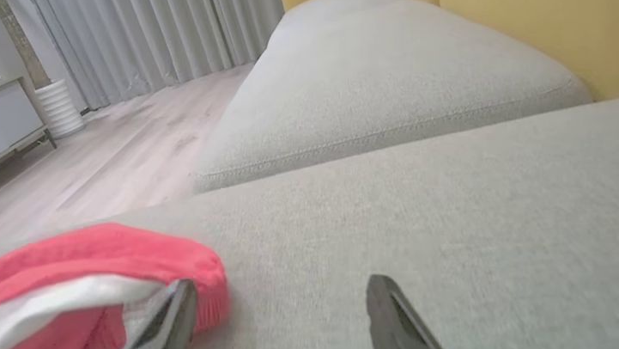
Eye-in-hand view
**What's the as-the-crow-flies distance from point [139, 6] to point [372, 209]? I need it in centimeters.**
382.5 centimeters

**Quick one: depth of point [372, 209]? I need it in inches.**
11.6 inches

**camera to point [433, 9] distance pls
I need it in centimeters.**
116.7 centimeters

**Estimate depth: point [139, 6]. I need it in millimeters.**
3582 millimeters

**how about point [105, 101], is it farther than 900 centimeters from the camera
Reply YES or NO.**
NO

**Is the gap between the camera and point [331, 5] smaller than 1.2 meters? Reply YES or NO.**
NO

